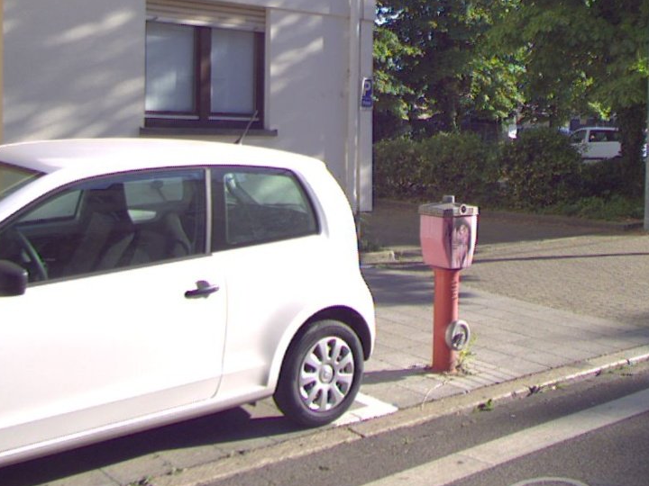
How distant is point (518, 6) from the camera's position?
14.8 meters

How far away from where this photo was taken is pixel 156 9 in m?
8.41

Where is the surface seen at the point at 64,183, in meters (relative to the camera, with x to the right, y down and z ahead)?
(-1.16, -0.26, 3.95)

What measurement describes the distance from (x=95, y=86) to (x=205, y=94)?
4.08 ft

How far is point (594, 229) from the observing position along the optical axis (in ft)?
43.8

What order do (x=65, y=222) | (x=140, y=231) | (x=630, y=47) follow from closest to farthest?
(x=140, y=231) → (x=65, y=222) → (x=630, y=47)

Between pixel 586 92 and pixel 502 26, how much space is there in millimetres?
3080

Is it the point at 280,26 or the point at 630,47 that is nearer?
the point at 280,26

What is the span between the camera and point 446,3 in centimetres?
3945

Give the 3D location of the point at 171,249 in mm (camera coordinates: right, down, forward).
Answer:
(-763, 28, 4498)

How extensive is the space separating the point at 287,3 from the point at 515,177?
7.64m

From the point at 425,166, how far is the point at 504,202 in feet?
6.17

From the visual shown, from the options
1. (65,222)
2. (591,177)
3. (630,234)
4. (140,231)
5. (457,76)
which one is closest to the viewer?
(140,231)

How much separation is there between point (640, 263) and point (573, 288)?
2.07 meters

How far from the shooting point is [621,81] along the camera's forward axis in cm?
1390

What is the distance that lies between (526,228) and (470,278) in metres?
4.91

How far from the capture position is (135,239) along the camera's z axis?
15.7 feet

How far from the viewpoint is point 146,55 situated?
330 inches

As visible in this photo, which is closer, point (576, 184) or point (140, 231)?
point (140, 231)

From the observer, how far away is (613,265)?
10474 mm

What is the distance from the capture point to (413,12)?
40354mm

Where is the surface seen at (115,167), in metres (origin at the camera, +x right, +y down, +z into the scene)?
(-0.98, -0.34, 4.16)

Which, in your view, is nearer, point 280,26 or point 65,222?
point 65,222
